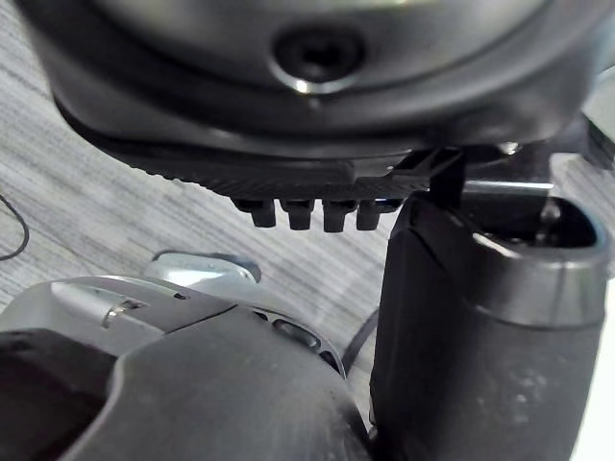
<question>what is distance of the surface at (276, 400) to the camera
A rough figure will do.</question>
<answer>~7 cm.</answer>
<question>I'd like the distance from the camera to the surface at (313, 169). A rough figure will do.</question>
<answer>~6 cm.</answer>
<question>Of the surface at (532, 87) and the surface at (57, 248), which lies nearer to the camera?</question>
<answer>The surface at (532, 87).</answer>
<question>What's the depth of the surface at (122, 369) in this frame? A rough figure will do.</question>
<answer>~6 cm.</answer>
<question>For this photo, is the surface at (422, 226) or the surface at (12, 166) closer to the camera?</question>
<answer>The surface at (422, 226).</answer>
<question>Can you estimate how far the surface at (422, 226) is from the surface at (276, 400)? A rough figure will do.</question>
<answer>~6 cm.</answer>
